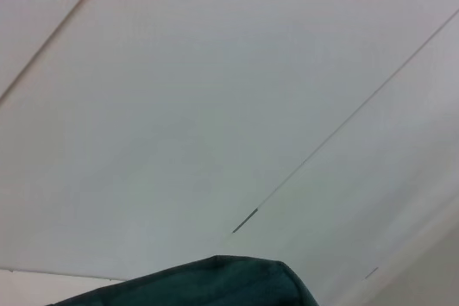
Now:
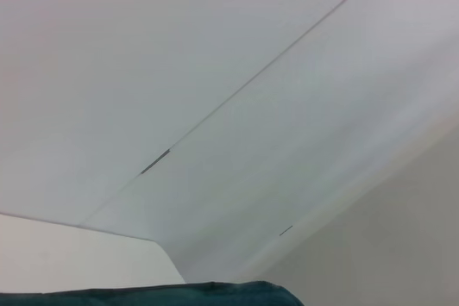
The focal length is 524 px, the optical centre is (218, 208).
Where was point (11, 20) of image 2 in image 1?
[134, 121]
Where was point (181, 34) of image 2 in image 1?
[266, 111]
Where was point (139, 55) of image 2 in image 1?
[231, 133]
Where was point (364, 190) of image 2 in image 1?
[447, 226]
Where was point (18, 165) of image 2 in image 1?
[133, 235]
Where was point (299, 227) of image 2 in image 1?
[383, 270]
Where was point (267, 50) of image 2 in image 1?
[342, 112]
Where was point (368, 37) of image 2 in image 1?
[437, 86]
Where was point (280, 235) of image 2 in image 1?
[364, 279]
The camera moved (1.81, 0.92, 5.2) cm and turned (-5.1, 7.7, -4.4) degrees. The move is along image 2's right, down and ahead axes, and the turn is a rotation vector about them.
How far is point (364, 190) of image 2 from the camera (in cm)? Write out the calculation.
Same point in image 1: (447, 226)
Lens distortion: small
Corrected for the turn = (447, 226) rotated by (5.1, -7.7, 4.4) degrees = (367, 194)
Disparity in y = 194 − 190 = 4 px, too small to triangulate
Depth ≈ 154.6 cm
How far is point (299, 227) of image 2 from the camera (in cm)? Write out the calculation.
Same point in image 1: (383, 270)
Lens distortion: small
Corrected for the turn = (383, 270) rotated by (5.1, -7.7, 4.4) degrees = (304, 231)
Disparity in x = 304 − 299 = 5 px, too small to triangulate
Depth ≈ 144.0 cm
